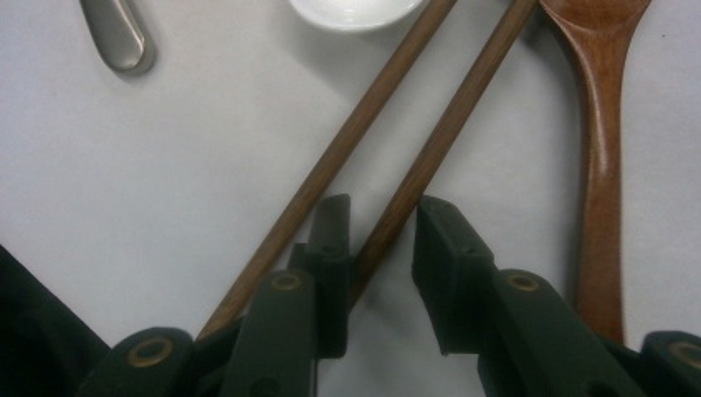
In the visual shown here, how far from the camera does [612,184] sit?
0.102 meters

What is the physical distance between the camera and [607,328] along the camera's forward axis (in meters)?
0.088

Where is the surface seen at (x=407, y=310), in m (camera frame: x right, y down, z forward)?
(0.018, 0.035, 0.113)

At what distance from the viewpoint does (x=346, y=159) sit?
11.1 centimetres

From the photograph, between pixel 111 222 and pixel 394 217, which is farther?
pixel 111 222

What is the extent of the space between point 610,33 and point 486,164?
49 millimetres

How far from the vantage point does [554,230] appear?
107mm

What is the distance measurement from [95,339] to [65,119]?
0.253 feet

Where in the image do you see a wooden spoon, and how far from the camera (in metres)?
[599,156], 0.102 metres

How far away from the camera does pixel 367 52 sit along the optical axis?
11.3 cm

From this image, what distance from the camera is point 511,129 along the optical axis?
0.108m

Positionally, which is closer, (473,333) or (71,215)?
(473,333)

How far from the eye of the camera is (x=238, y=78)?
118mm

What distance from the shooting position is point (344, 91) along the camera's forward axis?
4.48 inches

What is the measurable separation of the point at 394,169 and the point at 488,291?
2.13 inches

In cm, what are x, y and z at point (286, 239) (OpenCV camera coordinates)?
(-1.7, 1.1, 9.8)

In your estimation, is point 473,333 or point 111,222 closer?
point 473,333
